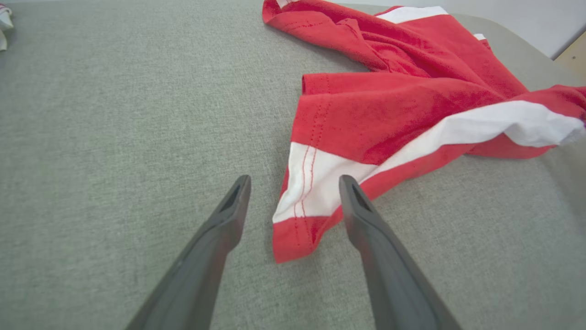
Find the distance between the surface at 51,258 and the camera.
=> 0.097 meters.
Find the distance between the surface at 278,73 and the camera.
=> 0.187 meters.
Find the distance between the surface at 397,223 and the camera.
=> 0.138 meters.
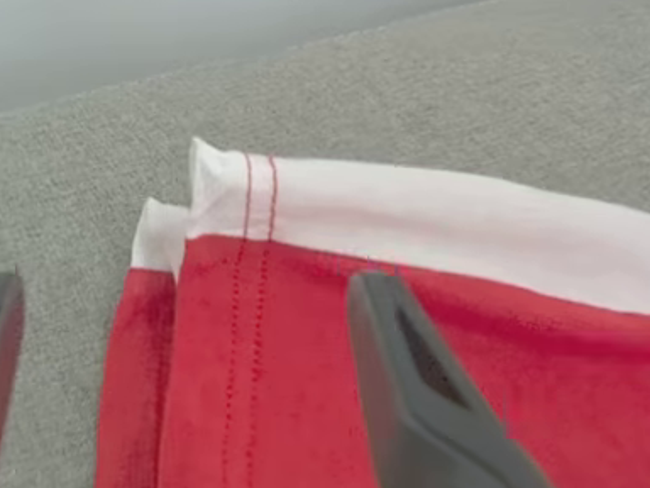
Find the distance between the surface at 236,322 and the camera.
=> 0.192 meters.
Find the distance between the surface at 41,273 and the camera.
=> 0.189 meters.
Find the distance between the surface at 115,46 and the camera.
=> 0.367 meters.
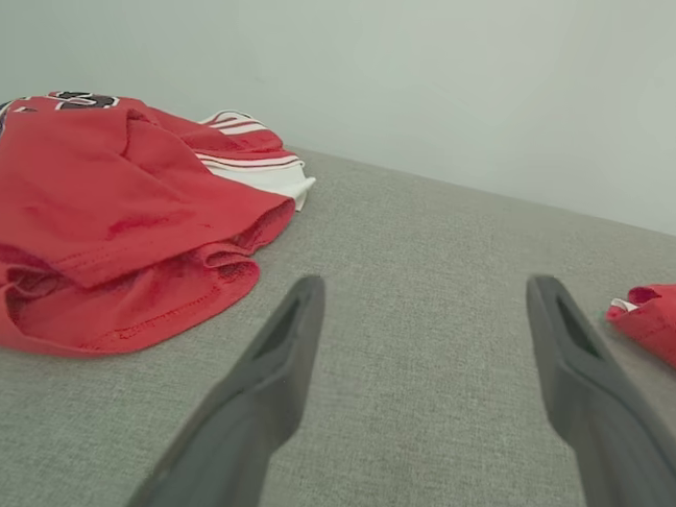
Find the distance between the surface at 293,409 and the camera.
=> 0.088 meters.
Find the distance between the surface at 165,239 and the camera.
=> 0.282 meters.
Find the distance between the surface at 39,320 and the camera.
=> 0.260 meters.
